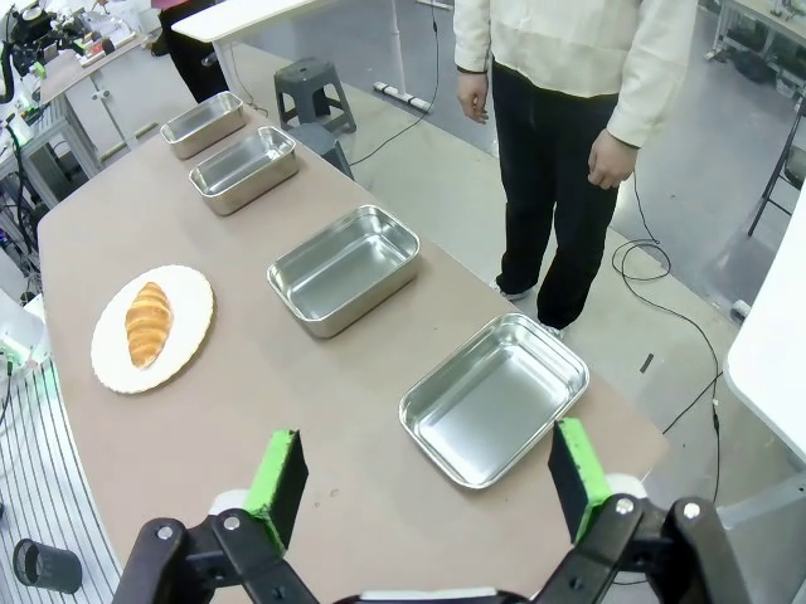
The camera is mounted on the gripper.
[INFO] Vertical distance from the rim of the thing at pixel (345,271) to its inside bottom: 4.9 centimeters
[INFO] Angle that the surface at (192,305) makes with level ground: 9 degrees
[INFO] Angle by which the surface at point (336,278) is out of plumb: 89 degrees
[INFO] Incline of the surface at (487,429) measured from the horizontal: 1 degree
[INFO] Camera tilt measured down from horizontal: 54 degrees
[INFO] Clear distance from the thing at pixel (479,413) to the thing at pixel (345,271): 12.6 centimeters
